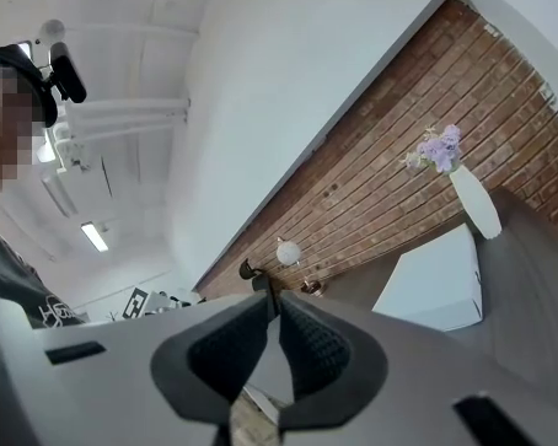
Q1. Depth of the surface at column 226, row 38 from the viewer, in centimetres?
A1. I'd estimate 97.5 centimeters.

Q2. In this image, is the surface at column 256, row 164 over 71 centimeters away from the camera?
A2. yes

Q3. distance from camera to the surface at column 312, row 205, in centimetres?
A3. 116.0 centimeters or so.

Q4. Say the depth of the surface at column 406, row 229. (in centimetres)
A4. It's about 80.9 centimeters away.

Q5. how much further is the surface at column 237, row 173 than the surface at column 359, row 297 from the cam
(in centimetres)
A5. 70.4 centimeters, approximately.

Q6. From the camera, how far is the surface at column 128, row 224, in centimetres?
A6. 341.2 centimeters.

